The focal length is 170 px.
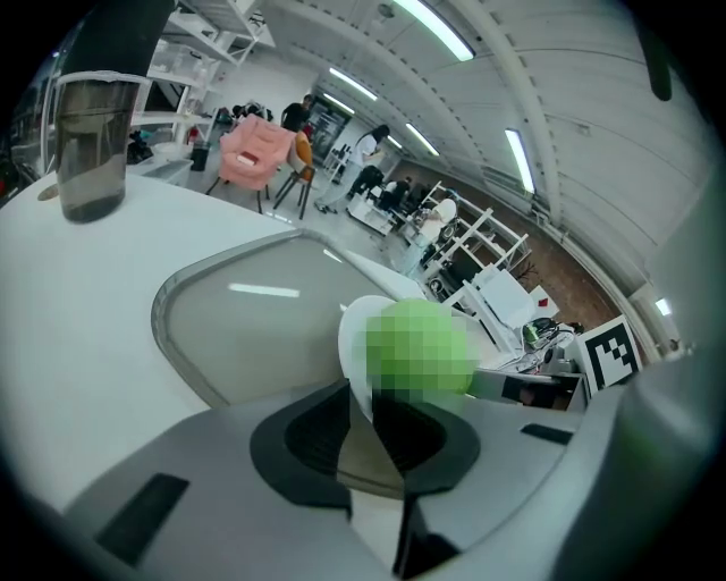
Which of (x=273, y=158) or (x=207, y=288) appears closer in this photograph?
(x=207, y=288)

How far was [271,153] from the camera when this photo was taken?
1.357 metres

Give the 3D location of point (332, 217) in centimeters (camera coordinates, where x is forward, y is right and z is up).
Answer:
(264.8, -47.5, 120.8)

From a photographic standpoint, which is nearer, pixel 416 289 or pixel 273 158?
pixel 416 289

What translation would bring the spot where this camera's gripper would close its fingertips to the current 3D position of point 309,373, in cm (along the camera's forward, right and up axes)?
(1.5, -5.0, -1.2)

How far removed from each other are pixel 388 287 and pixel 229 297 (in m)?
0.238

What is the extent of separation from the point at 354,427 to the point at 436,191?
538.9 cm

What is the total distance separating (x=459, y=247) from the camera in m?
3.380

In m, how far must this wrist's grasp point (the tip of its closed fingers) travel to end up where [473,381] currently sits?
0.112

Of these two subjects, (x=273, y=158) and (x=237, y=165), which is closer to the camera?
(x=237, y=165)

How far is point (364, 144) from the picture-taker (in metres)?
1.943

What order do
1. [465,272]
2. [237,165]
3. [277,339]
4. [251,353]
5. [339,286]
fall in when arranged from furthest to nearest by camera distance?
[465,272] > [237,165] > [339,286] > [277,339] > [251,353]

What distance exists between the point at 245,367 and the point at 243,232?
0.168 m

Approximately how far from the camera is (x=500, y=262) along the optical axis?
2.529 metres

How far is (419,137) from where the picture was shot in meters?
3.368

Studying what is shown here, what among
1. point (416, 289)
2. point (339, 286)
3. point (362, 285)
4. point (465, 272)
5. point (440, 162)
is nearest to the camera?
point (339, 286)

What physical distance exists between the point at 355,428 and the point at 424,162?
6.428 m

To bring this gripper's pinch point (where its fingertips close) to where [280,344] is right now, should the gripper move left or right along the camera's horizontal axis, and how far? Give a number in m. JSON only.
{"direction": "left", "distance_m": 0.073}

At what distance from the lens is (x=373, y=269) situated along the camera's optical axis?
13.11 inches

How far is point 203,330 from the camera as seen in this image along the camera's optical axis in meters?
0.093

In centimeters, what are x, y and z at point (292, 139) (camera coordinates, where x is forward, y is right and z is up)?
(142.2, -75.9, 165.6)

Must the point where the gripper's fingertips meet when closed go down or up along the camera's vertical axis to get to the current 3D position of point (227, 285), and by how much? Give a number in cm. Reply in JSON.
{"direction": "up", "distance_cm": 5.9}

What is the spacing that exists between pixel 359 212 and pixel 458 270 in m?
2.200

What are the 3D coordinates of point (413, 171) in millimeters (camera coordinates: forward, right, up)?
(4886, 1697, 3957)

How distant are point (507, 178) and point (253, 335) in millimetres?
4502

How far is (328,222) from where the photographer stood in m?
2.380

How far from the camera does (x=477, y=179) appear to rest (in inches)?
136.12
